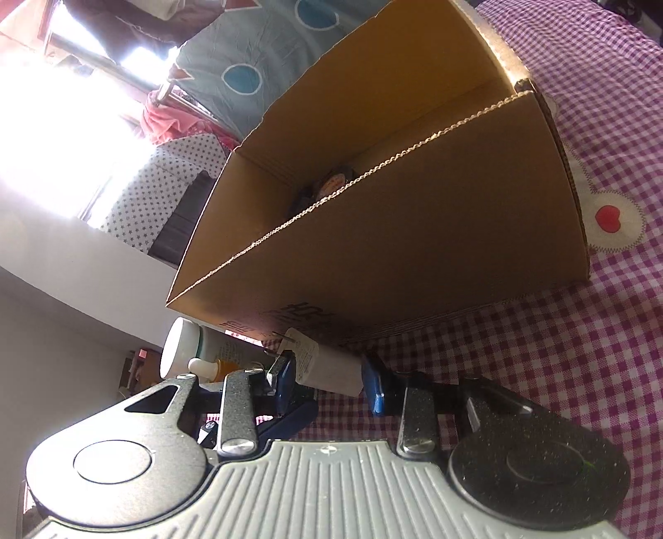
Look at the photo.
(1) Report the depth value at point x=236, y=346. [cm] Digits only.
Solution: 21.9
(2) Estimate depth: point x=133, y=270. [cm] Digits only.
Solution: 85.9
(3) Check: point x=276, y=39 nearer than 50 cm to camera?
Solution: no
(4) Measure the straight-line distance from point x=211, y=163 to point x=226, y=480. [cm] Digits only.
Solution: 140.6
